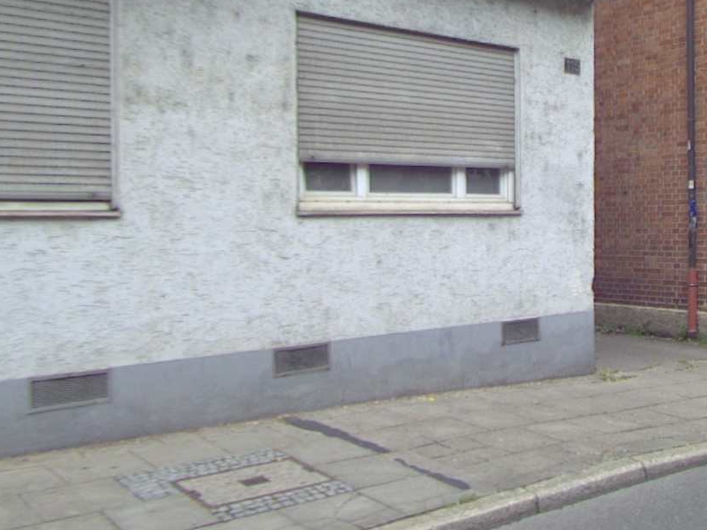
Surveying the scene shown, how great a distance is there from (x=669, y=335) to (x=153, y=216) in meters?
7.76

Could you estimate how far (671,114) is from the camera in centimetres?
1130

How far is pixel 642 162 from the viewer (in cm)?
1174

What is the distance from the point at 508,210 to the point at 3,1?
452cm

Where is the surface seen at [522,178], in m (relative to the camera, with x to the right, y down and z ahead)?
(1.64, -0.81, 8.15)

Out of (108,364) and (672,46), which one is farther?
(672,46)

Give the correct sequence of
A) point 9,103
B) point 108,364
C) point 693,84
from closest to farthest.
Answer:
point 9,103 → point 108,364 → point 693,84

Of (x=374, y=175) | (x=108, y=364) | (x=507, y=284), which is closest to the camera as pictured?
(x=108, y=364)

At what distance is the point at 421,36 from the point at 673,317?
19.9 feet

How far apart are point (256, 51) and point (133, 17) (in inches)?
36.5

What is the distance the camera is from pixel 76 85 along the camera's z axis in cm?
583

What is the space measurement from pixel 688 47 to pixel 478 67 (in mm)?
4756

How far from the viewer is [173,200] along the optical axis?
6.25 meters

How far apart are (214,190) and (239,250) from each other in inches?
18.6

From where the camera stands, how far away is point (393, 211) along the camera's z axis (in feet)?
23.8

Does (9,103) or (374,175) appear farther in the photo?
(374,175)

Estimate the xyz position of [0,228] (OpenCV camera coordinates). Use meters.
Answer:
(-2.17, -0.23, 5.63)

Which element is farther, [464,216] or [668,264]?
[668,264]

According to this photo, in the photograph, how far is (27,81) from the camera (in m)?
5.69

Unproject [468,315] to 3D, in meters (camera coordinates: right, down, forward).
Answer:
(1.06, 0.45, 7.81)

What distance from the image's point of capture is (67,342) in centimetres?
587

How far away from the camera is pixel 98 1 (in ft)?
19.4

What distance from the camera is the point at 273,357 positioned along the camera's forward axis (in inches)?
263
